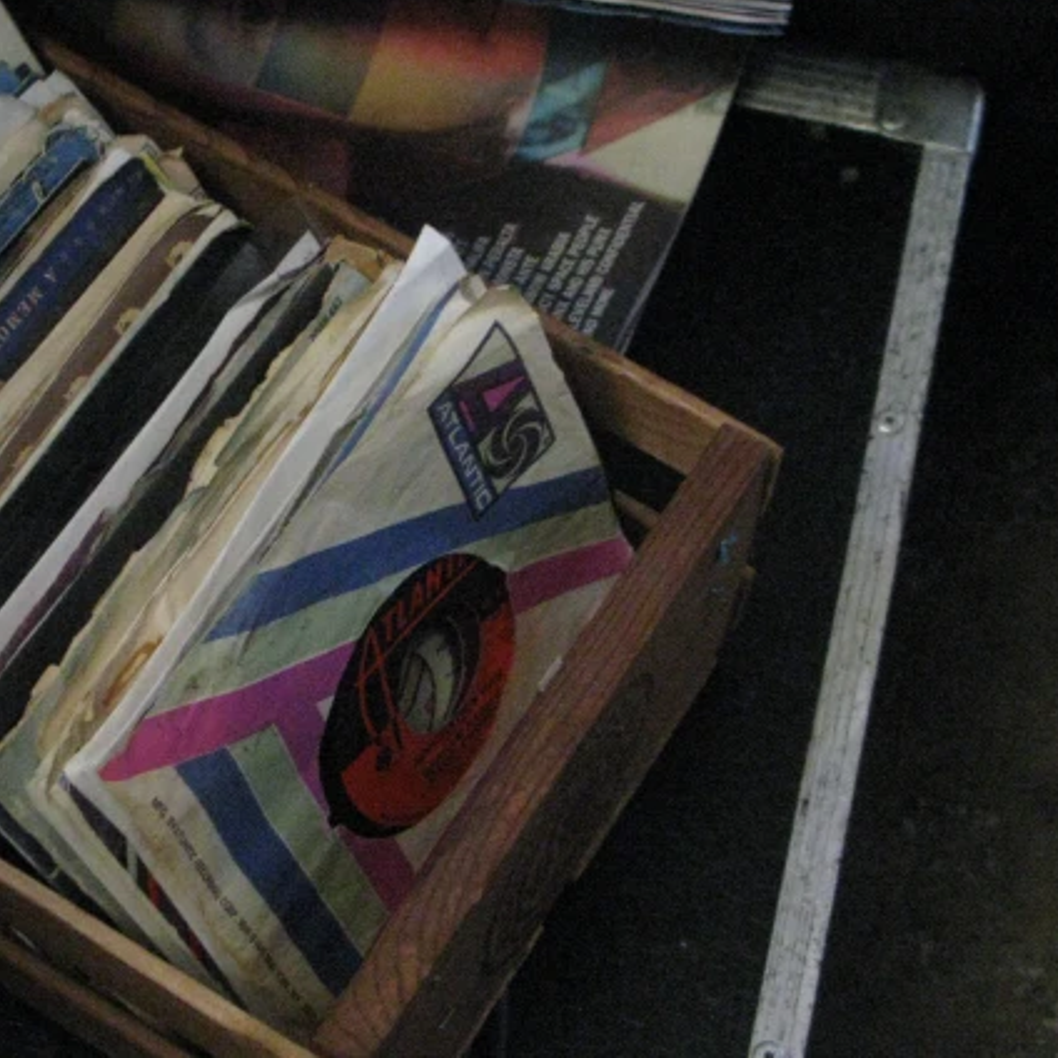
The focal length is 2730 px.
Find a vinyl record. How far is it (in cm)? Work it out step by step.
Position in the image: (417, 694)
Endpoints: (355, 832), (480, 560)
Apparent size = sqrt((480 - 355)^2 + (832 - 560)^2) = 299 px
True size ≈ 8.8 cm
Depth = focal length * true size / apparent size = 2730 * 8.8 / 299 = 80.3 cm
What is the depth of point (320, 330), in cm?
79.1
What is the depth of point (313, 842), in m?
0.786
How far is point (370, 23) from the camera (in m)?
0.954
